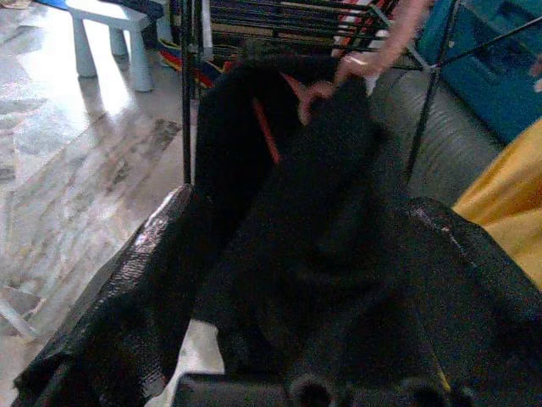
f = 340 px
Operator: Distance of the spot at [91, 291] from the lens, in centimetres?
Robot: Around 6.2 cm.
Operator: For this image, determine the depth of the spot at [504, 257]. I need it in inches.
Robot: Around 2.7 in.
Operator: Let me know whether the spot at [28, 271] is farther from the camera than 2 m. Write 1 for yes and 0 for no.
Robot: 0
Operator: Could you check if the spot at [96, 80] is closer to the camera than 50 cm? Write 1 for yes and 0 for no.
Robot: 0
